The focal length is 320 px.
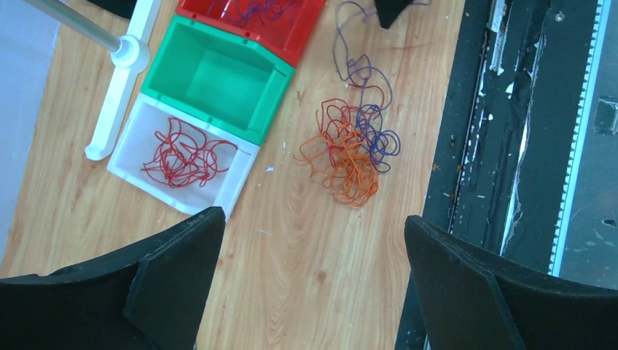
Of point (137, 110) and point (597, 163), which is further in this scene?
point (137, 110)

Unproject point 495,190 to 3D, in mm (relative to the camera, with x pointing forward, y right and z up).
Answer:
(401, 232, -16)

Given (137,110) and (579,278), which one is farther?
(137,110)

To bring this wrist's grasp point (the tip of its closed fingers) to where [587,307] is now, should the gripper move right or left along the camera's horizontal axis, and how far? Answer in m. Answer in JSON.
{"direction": "right", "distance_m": 0.044}

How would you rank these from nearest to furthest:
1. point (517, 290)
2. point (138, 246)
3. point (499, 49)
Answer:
point (517, 290) → point (138, 246) → point (499, 49)

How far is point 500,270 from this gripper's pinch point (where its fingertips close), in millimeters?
84

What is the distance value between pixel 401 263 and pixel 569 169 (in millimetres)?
237

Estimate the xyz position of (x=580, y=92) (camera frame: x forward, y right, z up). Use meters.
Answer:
(0.385, 0.330, 0.106)

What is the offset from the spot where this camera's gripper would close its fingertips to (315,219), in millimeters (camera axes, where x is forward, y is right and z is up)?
(301, 2, -40)

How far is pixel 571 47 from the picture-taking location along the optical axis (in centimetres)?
39.1

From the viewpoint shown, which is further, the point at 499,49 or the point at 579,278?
the point at 499,49

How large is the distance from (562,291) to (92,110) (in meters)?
0.68

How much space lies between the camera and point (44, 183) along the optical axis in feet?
1.86

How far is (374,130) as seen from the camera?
1.444 feet

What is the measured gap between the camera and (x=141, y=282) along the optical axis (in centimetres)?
8.0

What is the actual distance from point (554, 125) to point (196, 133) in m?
0.49

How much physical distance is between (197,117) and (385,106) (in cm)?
25.6

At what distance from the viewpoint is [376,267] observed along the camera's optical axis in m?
0.43

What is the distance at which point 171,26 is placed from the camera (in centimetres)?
43.7

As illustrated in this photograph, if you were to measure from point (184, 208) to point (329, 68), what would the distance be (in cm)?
28.2

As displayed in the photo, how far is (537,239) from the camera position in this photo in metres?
0.38

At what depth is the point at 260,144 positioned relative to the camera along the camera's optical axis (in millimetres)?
449

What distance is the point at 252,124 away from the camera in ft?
1.43

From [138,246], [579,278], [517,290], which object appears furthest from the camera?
[579,278]

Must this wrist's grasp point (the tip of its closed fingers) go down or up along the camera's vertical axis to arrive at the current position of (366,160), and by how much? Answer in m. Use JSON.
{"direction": "up", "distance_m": 0.043}

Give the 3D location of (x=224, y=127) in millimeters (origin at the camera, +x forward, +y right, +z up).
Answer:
(411, -118, 67)

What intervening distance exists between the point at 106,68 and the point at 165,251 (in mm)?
607
